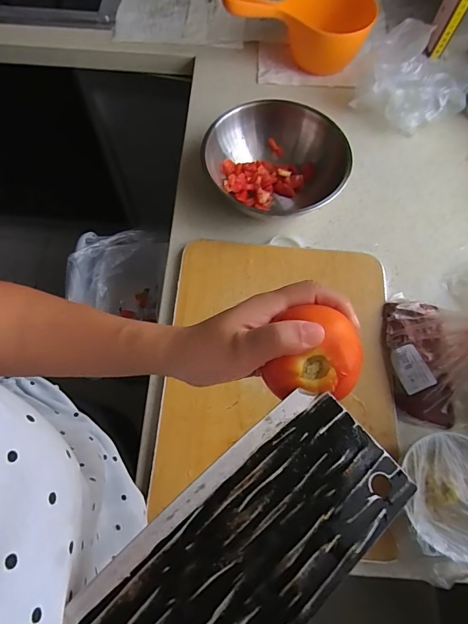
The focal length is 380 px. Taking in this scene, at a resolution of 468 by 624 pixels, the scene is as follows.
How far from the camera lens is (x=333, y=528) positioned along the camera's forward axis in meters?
0.209

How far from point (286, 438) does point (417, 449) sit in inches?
11.16

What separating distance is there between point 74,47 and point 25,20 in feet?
0.482

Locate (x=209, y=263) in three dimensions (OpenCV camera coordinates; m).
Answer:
(-0.037, -0.074, 0.578)

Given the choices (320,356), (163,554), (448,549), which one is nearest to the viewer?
(163,554)

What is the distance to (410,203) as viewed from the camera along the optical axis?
642 millimetres

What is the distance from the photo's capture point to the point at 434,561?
0.393 m

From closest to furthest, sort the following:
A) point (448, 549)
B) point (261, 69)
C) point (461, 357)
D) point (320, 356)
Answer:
point (320, 356)
point (448, 549)
point (461, 357)
point (261, 69)

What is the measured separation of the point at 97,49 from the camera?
76.0 cm

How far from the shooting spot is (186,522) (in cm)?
20.3

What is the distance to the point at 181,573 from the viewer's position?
7.69 inches

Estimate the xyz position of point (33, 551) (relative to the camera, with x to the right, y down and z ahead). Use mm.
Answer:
(-91, 108, 170)

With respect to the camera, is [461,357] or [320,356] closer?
[320,356]

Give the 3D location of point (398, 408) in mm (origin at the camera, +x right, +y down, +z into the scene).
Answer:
(210, 123, 489)

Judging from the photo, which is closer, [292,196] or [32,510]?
[32,510]

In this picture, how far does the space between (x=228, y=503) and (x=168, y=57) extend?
2.795 feet

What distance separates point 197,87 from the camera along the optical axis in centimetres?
72.2

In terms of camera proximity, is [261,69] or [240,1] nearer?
[240,1]

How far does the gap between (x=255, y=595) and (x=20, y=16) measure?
3.557 ft

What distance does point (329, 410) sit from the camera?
23.1 cm

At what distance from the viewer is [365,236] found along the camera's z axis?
23.98 inches

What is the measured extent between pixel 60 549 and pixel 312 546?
0.129m

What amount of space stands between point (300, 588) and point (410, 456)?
28.5cm
